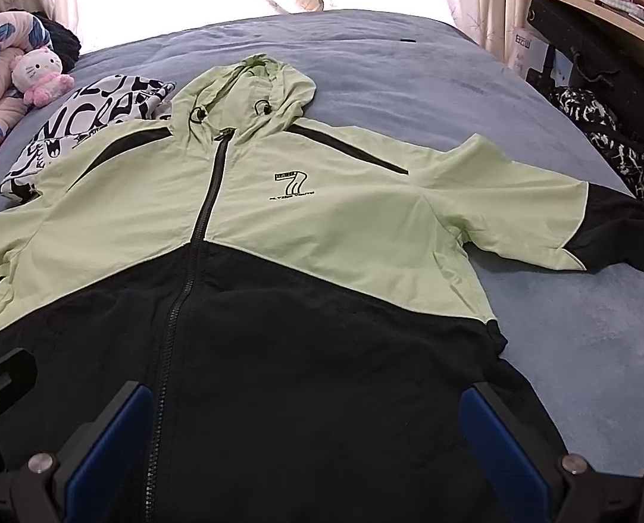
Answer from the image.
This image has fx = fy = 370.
Between pixel (142, 359) and pixel (349, 170), the one that comes first in depth is pixel (142, 359).
The distance from the camera to pixel (28, 207) comes out to 0.410 m.
In this image, the depth of pixel (263, 5) is roughly 1.093 m.
The distance from the camera to pixel (30, 157) is 0.469 m.
